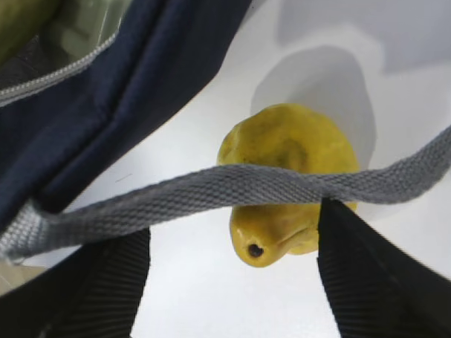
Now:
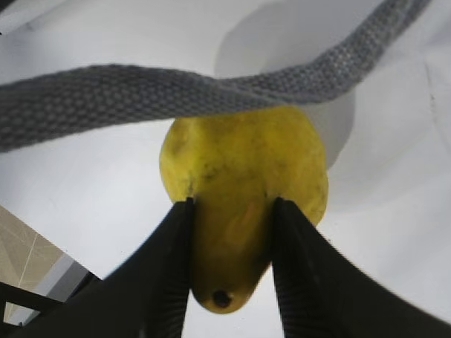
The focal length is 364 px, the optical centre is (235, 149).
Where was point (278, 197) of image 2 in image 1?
moved
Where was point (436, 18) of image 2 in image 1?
out of view
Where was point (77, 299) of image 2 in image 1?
on the gripper
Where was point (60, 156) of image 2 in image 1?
hidden
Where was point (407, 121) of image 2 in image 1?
[439, 205]
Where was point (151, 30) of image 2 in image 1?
[213, 129]
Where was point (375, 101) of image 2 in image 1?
hidden
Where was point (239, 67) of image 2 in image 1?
hidden
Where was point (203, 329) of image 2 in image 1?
out of view
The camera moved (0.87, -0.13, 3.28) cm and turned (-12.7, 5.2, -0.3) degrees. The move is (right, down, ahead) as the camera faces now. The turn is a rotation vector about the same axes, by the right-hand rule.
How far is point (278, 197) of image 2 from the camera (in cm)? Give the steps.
Same point in image 1: it moved, so can't triangulate
Depth ≈ 11.7 cm
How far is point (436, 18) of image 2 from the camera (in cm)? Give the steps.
Same point in image 1: out of view, so can't triangulate
Depth ≈ 15.2 cm
